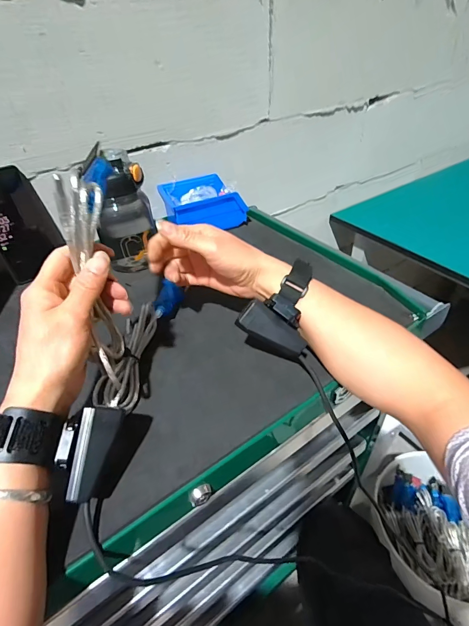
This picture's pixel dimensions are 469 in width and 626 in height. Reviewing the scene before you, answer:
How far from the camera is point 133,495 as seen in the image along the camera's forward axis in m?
0.29

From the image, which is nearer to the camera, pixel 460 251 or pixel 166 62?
pixel 166 62

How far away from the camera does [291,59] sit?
666mm

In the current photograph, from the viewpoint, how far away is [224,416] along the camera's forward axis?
0.34 metres

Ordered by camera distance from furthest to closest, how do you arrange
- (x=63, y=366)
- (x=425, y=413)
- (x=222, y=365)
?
(x=222, y=365) > (x=425, y=413) > (x=63, y=366)

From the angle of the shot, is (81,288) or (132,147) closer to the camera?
(81,288)

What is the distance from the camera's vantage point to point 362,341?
0.34 metres

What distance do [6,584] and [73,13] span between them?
1.993 feet

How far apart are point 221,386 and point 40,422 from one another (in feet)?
0.59

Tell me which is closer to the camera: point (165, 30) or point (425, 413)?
point (425, 413)

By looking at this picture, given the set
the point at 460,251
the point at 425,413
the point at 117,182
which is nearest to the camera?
the point at 425,413

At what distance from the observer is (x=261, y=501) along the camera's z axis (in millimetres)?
433

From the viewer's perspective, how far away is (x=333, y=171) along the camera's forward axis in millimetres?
896

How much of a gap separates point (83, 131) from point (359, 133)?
672 millimetres

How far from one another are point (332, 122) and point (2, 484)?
902 mm

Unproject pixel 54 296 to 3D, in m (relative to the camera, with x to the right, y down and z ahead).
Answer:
(-0.142, -0.013, 0.271)

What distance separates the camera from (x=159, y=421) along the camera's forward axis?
0.34 meters

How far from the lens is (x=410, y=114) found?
3.096 ft

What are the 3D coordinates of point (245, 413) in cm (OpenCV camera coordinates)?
(1.1, 10.1, 34.8)

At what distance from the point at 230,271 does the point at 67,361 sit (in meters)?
0.18

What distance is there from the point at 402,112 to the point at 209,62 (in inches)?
23.77

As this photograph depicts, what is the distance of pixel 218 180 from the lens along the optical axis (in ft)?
2.19

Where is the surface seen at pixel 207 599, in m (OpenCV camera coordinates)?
(-0.042, 0.447, 0.537)
